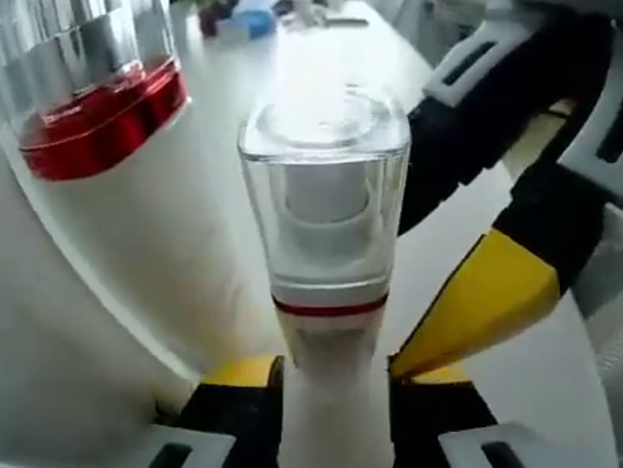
[request] Would you say point (372, 289) sits under 0.15 meters away from the camera? Yes or no?
[reply] Yes
[request] how far away is point (227, 282) from the camera in this shot
Report lengths in m.
[reply] 0.098 meters
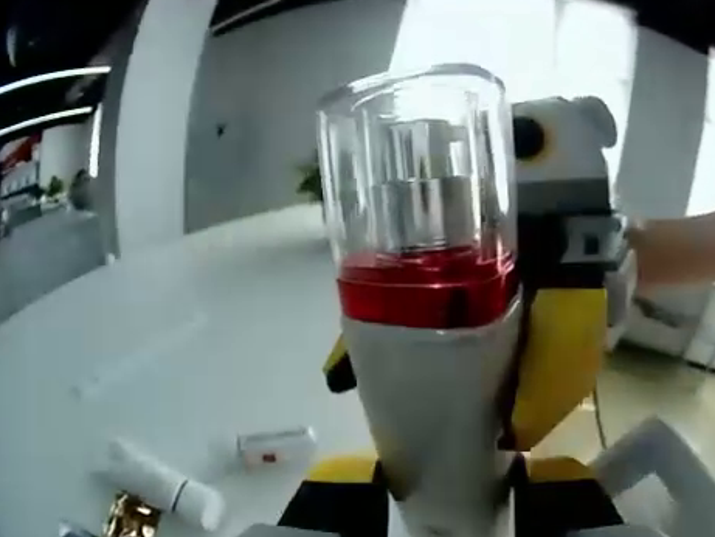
[request] Would you say point (312, 286) sits under 1.2 meters away from the camera? Yes or no?
[reply] Yes
[request] how far away is point (450, 301) from the camera in this shot
Report lengths in m.
[reply] 0.058 meters
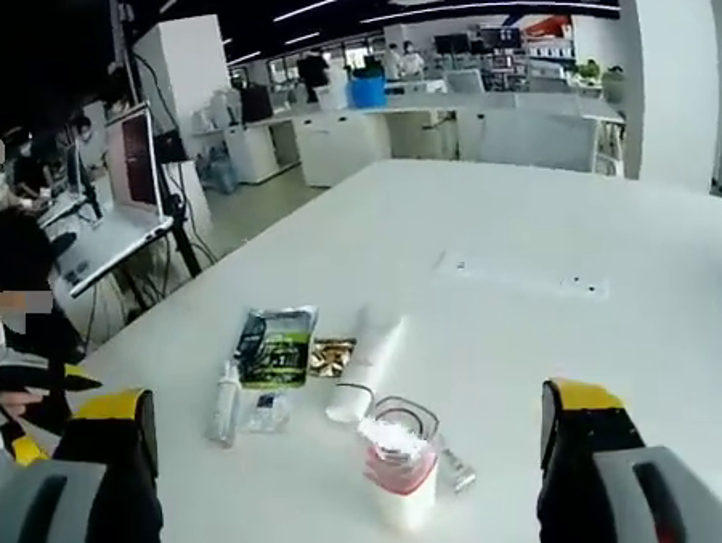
[request] Would you say point (419, 42) sits under 8.6 meters away from the camera? Yes or no?
[reply] Yes
[request] how far away is point (199, 89) from the camera in this shot
Report lengths in m.
[reply] 3.600 meters
